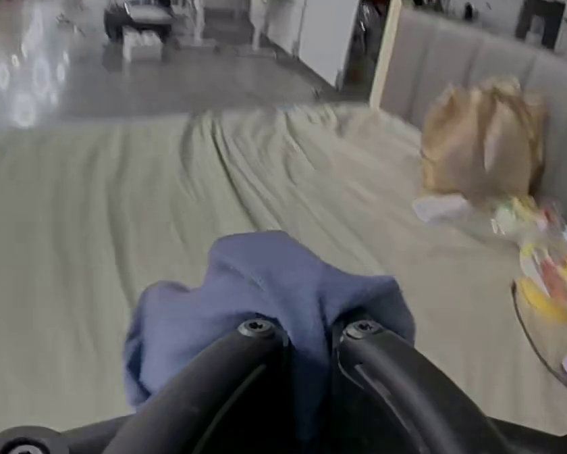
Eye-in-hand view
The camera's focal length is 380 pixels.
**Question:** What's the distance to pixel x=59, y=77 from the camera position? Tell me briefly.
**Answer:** The distance between the lens and pixel x=59, y=77 is 243cm.

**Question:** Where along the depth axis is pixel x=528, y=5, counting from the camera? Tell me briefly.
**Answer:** Looking through the camera, pixel x=528, y=5 is about 564cm away.

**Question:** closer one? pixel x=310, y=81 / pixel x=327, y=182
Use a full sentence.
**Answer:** Between pixel x=310, y=81 and pixel x=327, y=182, the one closer to the camera is pixel x=327, y=182.

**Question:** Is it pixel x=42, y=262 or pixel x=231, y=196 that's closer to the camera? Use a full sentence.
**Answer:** When pixel x=42, y=262 and pixel x=231, y=196 are compared by distance to the camera, the closer is pixel x=42, y=262.

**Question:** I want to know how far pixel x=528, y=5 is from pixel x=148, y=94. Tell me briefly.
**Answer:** Going straight from pixel x=528, y=5 to pixel x=148, y=94 covers 744cm.

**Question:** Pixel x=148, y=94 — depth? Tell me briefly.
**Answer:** Pixel x=148, y=94 is at a depth of 236cm.

